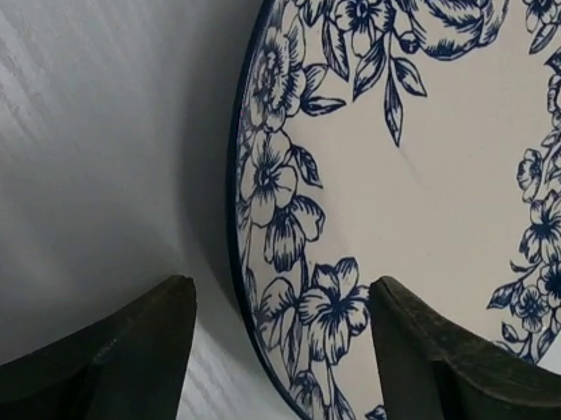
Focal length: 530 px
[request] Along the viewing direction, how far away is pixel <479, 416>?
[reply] It's about 6.5 cm away.
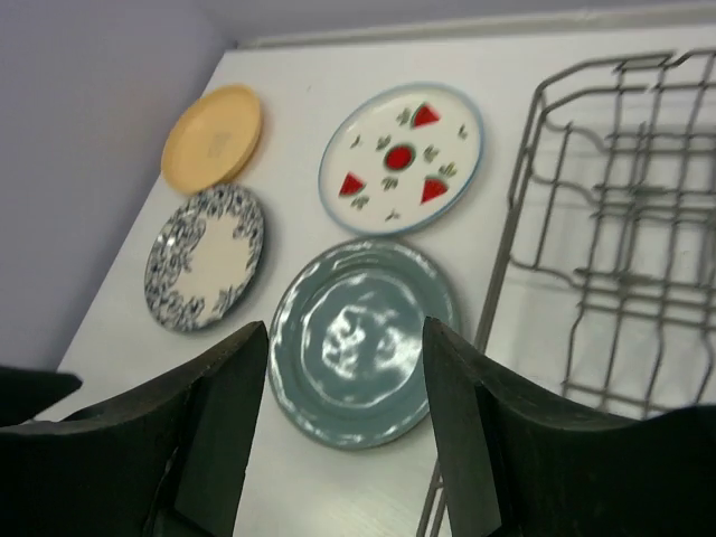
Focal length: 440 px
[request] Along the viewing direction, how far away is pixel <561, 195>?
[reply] It's about 43.1 cm away.
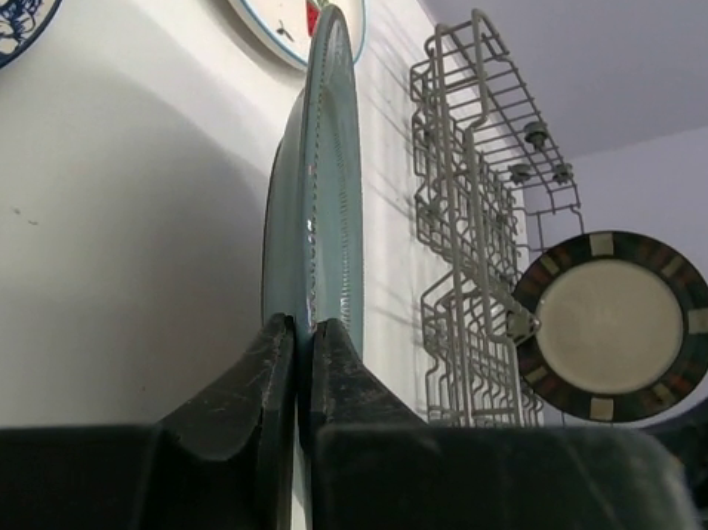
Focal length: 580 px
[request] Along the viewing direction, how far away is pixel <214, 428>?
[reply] It's about 7.9 cm away.
